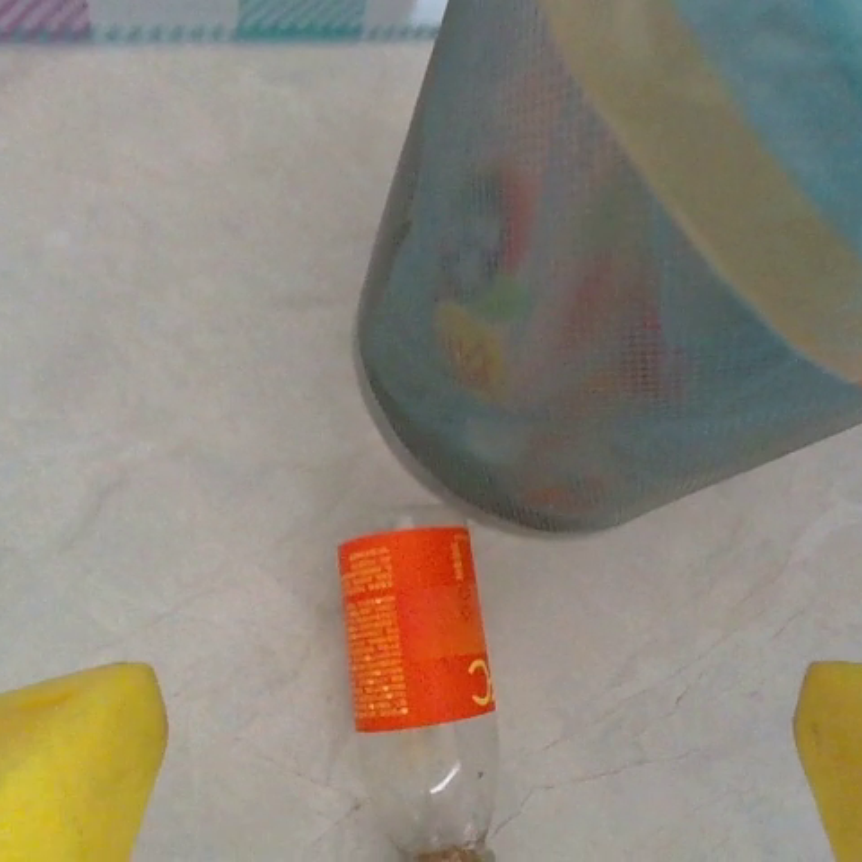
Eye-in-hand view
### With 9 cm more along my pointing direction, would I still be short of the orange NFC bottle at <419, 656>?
yes

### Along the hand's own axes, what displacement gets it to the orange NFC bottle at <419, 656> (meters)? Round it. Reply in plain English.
The TCP reaches the orange NFC bottle at <419, 656> after a tool-frame translation of 0.02 m left, 0.12 m down and 0.14 m forward.

